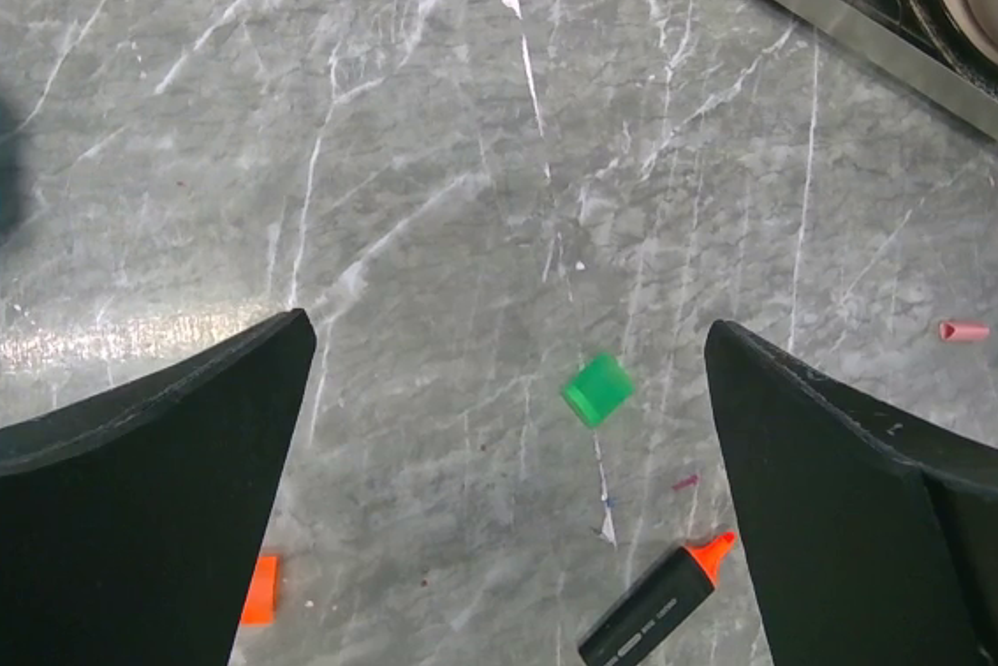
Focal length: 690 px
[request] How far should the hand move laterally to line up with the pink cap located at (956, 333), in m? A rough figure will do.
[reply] Should be 0.28 meters to the right.
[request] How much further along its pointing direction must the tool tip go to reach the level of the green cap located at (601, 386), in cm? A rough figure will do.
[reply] Looks like 9 centimeters.
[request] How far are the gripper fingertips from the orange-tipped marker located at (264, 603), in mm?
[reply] 226 millimeters, roughly.
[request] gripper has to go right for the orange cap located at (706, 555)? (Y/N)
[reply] Y.
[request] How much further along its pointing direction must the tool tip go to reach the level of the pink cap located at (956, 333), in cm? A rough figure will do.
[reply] 16 centimeters or so.
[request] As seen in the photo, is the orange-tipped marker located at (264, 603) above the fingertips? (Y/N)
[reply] N.
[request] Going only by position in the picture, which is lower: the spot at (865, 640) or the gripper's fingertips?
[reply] The spot at (865, 640) is lower in the picture.
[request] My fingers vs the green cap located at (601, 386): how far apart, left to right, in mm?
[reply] Maybe 39 millimeters to the right.
